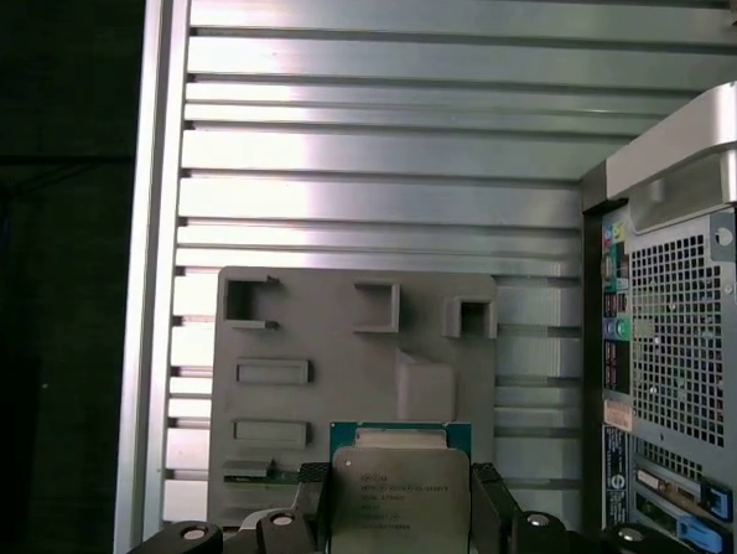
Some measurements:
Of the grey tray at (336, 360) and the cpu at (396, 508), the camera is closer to the cpu.
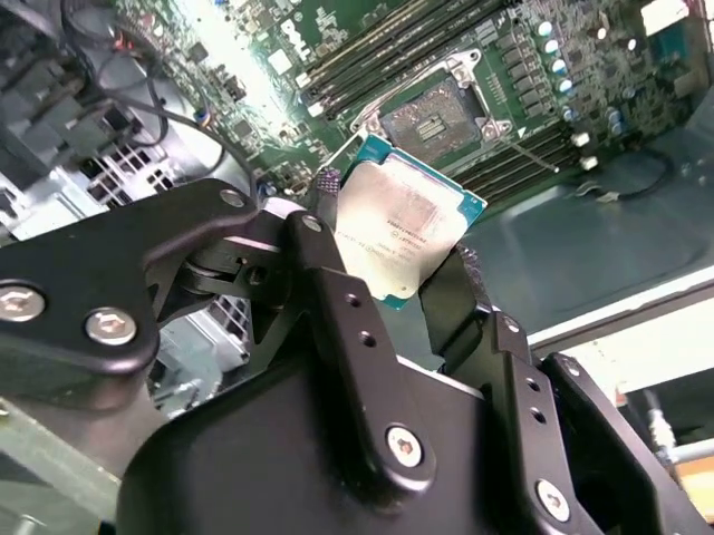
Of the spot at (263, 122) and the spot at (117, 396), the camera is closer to the spot at (117, 396).
